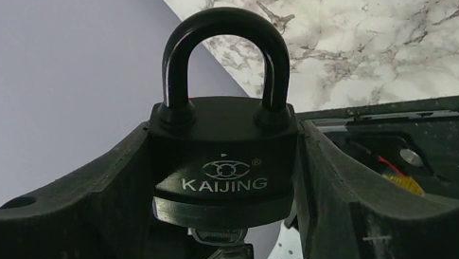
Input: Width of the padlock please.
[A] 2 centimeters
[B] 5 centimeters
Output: B
